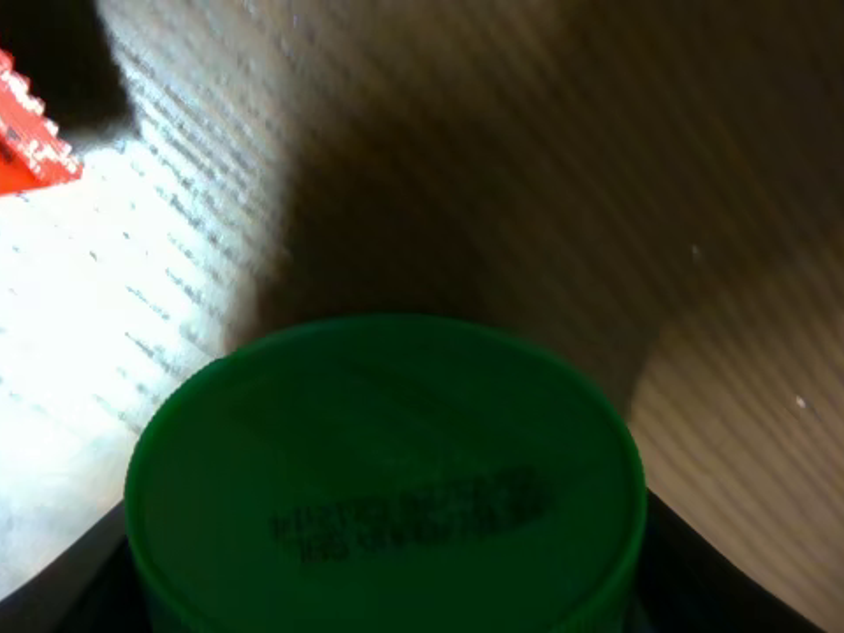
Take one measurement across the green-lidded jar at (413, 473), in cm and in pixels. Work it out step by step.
Actual span ~ 6.5 cm
Endpoints: (129, 473), (642, 473)
Apparent span = 642 - 129 = 513 px
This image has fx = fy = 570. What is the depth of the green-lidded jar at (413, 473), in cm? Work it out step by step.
Depth = focal length * actual span / apparent span = 570 * 6.5 / 513 = 7.2 cm
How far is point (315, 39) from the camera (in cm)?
8.4
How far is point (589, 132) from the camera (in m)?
0.093
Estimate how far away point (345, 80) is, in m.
0.087
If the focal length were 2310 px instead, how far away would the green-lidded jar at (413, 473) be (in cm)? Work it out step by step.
Depth = focal length * actual span / apparent span = 2310 * 6.5 / 513 = 29.3 cm
